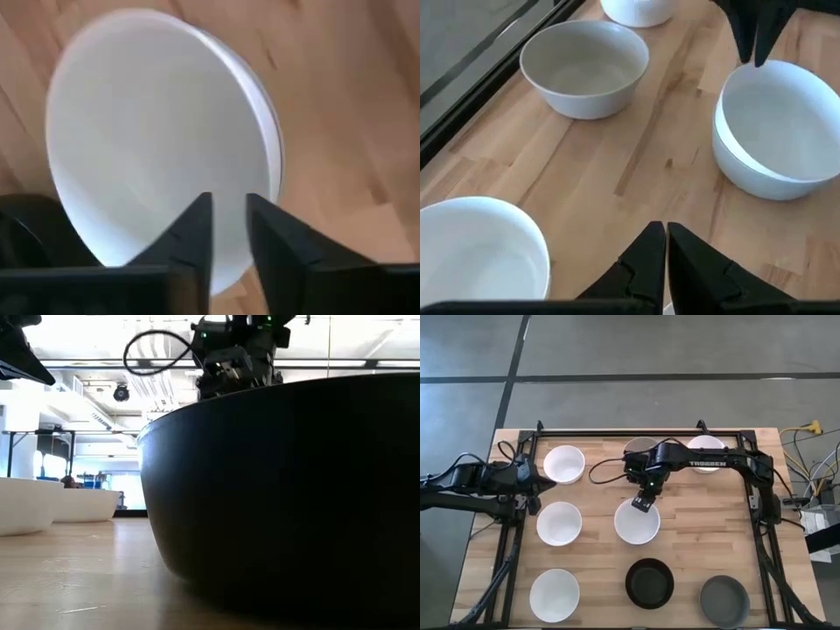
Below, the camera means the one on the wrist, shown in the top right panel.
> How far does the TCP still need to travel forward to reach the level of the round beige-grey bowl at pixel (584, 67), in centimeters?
40.6 centimeters
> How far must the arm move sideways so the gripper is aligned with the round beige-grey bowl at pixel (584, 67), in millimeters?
left: 90 millimeters
